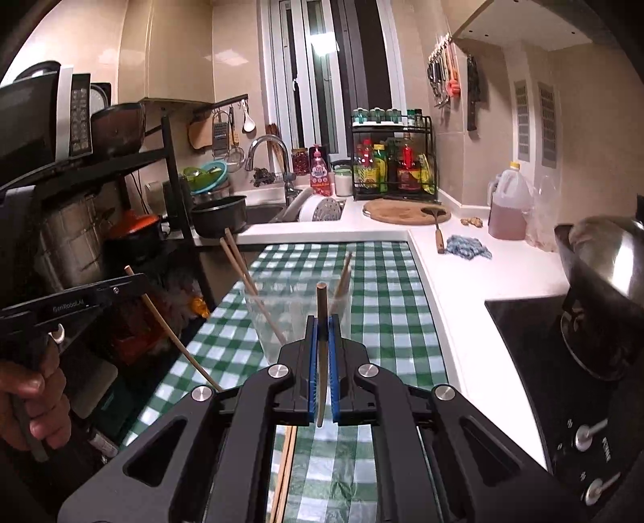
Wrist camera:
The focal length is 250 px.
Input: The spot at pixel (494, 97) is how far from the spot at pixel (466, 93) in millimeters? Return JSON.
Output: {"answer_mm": 122}
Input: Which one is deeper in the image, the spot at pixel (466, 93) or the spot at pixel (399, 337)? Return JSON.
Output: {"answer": "spot at pixel (466, 93)"}
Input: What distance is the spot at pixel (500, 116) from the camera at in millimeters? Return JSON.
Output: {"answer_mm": 588}
